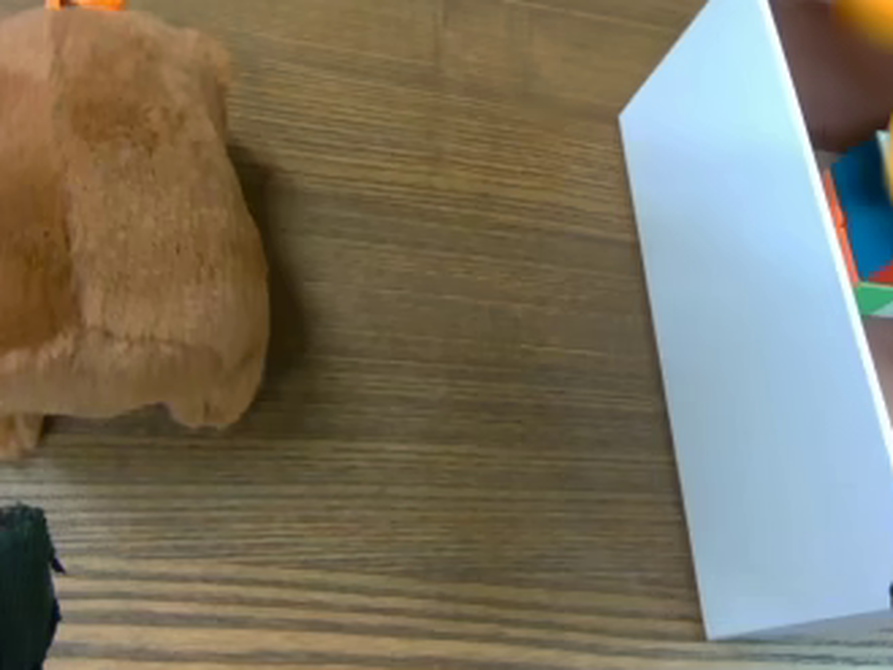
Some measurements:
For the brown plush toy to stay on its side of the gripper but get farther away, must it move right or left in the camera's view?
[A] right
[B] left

B

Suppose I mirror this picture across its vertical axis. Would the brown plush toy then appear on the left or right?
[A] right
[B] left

A

